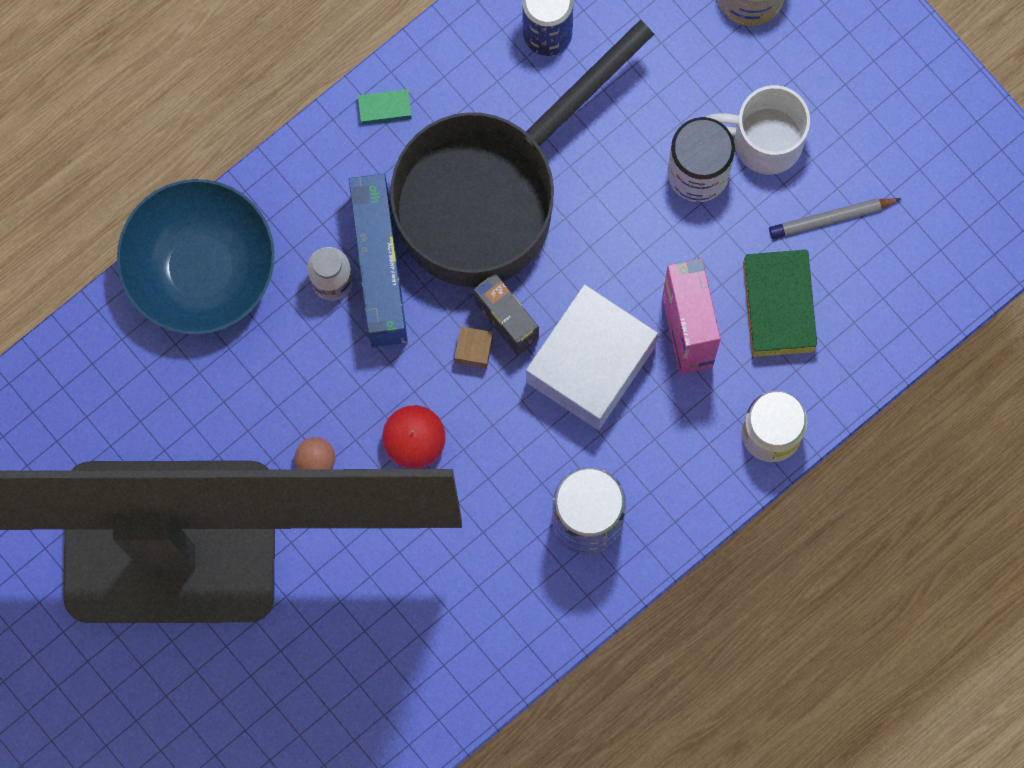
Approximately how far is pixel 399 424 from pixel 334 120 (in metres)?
0.349

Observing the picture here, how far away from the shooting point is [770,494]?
3.916 m

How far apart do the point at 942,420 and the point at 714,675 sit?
0.447 m

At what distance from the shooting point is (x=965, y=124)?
397.7cm

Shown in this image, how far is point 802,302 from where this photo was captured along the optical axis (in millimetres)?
3907

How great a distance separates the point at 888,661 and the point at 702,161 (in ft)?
3.830

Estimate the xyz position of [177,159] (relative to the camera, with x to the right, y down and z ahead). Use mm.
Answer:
(-441, -296, 4927)

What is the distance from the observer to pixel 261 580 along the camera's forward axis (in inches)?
153.37

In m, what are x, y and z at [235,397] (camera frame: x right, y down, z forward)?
(-0.292, 0.014, 3.937)

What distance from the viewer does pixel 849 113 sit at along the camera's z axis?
398.0 cm

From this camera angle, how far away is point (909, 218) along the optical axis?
396.1cm

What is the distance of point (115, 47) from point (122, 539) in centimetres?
145.7

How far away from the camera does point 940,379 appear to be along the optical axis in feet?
15.985

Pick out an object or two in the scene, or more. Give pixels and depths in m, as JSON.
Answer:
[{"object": "sponge", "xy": [780, 303], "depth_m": 3.908}, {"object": "pot", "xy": [487, 183], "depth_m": 3.967}]

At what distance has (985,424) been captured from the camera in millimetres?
4862
